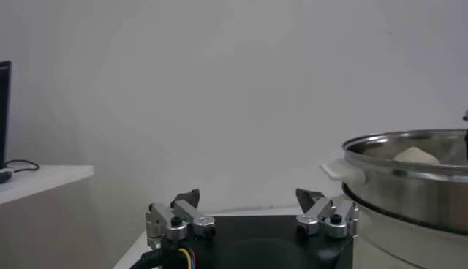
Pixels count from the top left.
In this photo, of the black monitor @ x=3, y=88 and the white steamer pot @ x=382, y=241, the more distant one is the black monitor.
